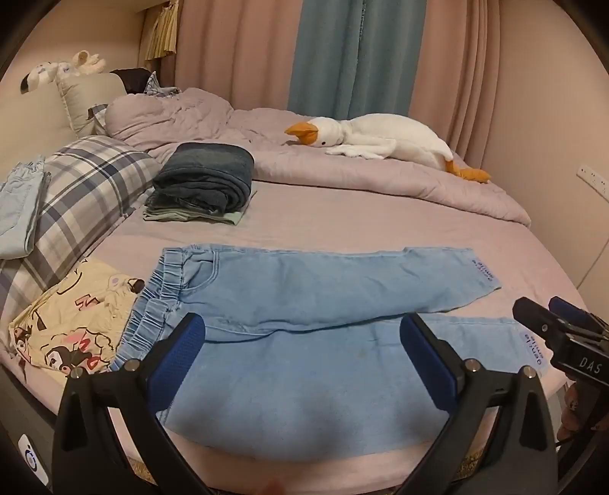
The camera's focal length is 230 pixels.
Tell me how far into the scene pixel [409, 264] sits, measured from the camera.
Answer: 0.405m
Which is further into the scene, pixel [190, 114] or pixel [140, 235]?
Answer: pixel [190, 114]
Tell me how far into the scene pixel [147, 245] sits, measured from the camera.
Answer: 0.383m
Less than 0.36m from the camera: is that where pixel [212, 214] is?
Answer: no
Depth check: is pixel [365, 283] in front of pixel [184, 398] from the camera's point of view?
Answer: no
